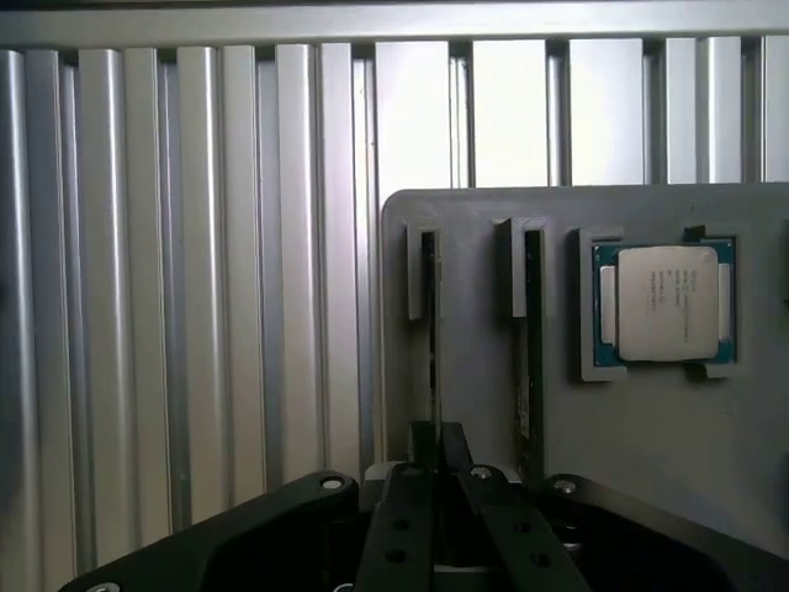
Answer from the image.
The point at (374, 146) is 0.0 cm above the table.
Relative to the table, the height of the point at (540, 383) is 3.1 cm.
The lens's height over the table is 19.9 cm.
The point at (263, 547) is 11.0 cm above the table.
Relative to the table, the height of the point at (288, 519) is 10.7 cm.
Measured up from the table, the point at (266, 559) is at 10.9 cm.
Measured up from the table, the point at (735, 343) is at 1.9 cm.
